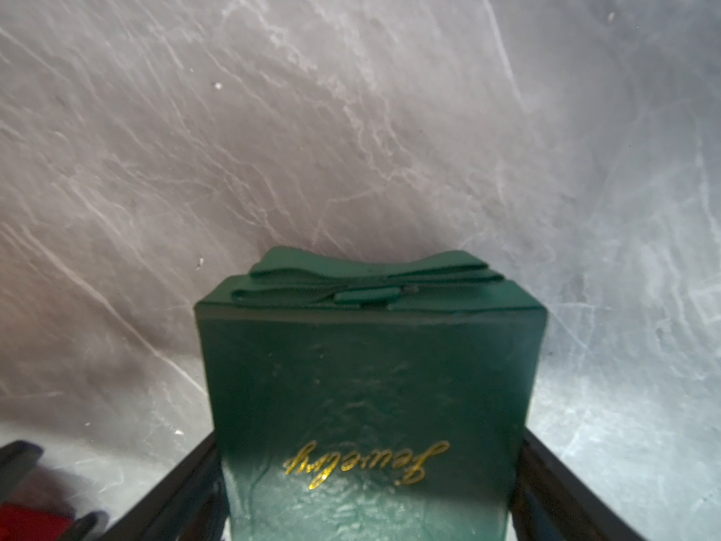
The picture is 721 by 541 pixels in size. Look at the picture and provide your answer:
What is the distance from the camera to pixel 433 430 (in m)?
0.08

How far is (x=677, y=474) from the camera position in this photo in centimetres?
12.6

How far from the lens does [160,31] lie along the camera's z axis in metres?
0.09

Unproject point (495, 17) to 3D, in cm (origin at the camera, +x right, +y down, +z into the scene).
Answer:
(3.9, -6.7, 8.4)

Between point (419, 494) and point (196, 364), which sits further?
point (196, 364)

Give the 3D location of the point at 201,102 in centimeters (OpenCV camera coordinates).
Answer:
(-4.8, -4.8, 9.3)

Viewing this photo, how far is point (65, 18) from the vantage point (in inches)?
3.45

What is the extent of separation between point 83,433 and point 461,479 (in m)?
0.15

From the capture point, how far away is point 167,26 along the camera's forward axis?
8.7cm

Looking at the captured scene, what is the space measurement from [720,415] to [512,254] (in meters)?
0.11

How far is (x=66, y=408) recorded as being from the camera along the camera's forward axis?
0.12m

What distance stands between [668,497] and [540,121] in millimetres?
161

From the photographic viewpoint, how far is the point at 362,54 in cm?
8.8

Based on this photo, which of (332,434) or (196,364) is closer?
(332,434)

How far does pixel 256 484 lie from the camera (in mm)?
82

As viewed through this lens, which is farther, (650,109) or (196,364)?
(196,364)

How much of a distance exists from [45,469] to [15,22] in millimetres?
156

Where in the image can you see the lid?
(368, 374)
